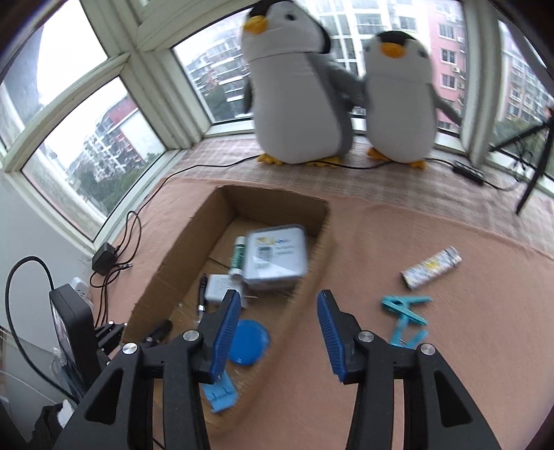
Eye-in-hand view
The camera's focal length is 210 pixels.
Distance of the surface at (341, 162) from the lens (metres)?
0.337 m
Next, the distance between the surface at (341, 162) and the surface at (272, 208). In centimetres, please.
16.2 cm
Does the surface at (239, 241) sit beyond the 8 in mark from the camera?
yes
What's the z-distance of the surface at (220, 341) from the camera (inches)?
3.0 in
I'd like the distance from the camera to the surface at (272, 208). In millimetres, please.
269 mm
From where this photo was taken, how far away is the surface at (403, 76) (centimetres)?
17.3 cm
